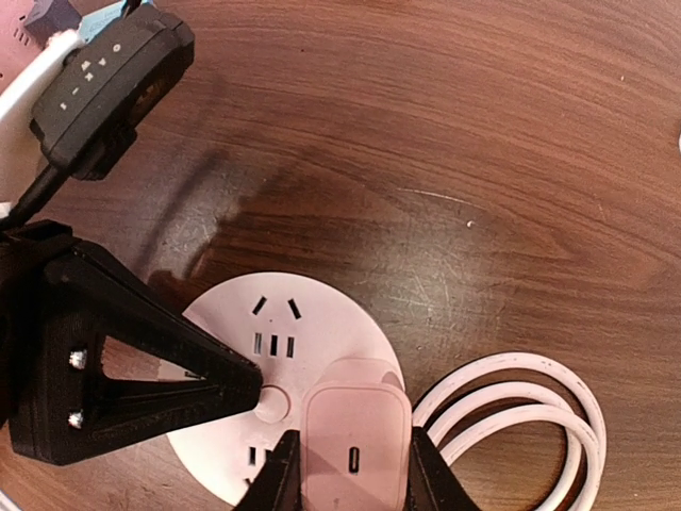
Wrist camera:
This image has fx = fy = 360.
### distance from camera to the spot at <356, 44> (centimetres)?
about 18.5 centimetres

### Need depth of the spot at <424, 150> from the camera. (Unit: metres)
about 0.170 metres

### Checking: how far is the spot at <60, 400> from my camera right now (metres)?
about 0.073 metres

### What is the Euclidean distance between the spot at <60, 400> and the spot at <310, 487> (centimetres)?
about 7.4 centimetres

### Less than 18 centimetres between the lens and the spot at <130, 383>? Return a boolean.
true

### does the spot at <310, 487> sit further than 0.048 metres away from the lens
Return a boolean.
true

